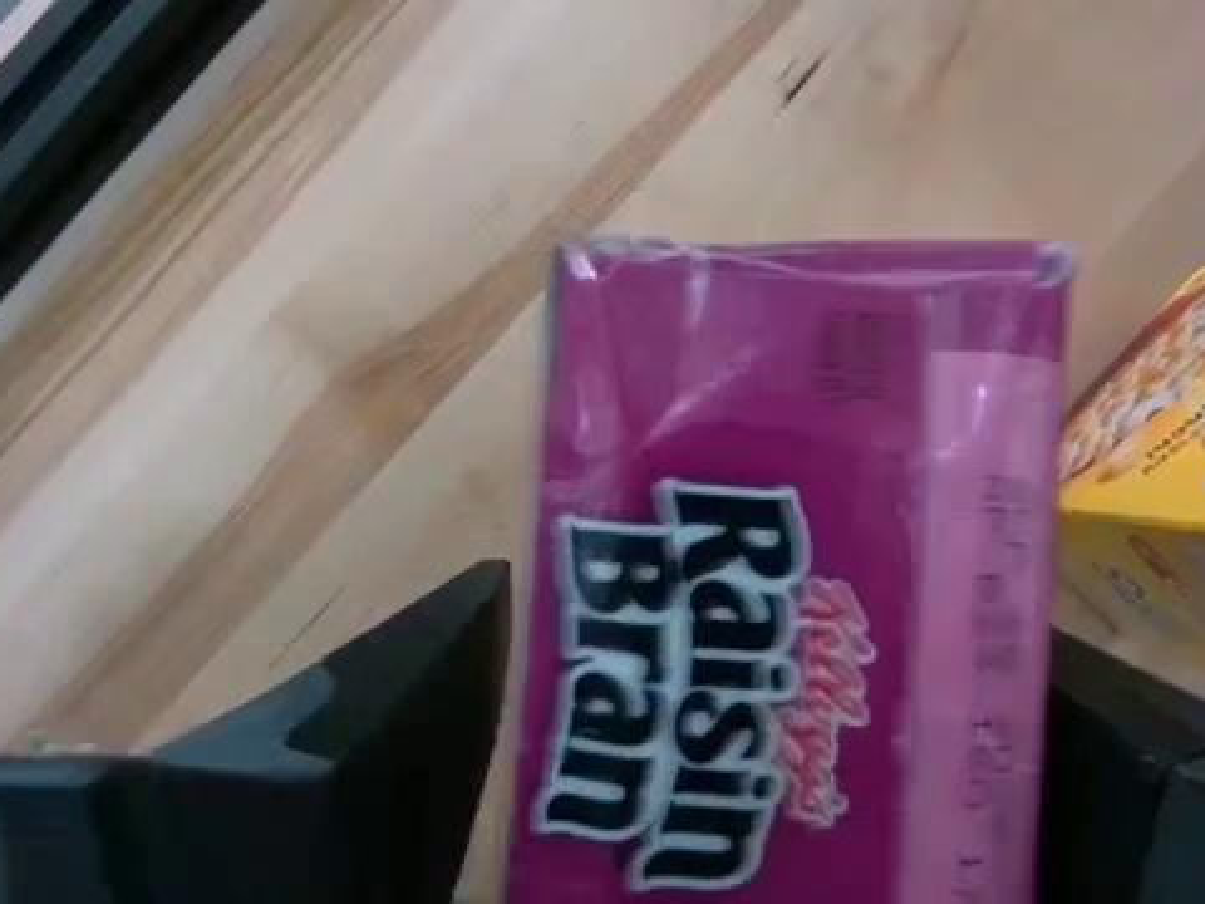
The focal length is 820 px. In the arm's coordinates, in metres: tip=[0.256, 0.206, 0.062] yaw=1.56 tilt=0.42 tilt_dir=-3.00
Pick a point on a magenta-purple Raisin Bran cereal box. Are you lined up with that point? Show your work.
Magenta-purple Raisin Bran cereal box: at (794, 578)
Where the gripper would land: (710, 600)
Offset right in the picture: about 0.006 m
Offset up in the picture: about 0.007 m
Picture right, in the arm's axes = (cos(yaw), sin(yaw)) = (cos(1.56), sin(1.56)) = (0.011, 1.000)
Picture up, in the arm's axes = (-sin(yaw), cos(yaw)) = (-1.000, 0.011)
Move = offset right * picture right + offset up * picture up = 0.006 * (0.011, 1.000) + 0.007 * (-1.000, 0.011) = (-0.007, 0.006) m
Target = tip + move = (0.256, 0.206) + (-0.007, 0.006) = (0.249, 0.212) m
Distance to move = sqrt((-0.007)^2 + 0.006^2) = 0.009 m
Lined up (within 0.02 m)? 0.009 < 0.02, so yes
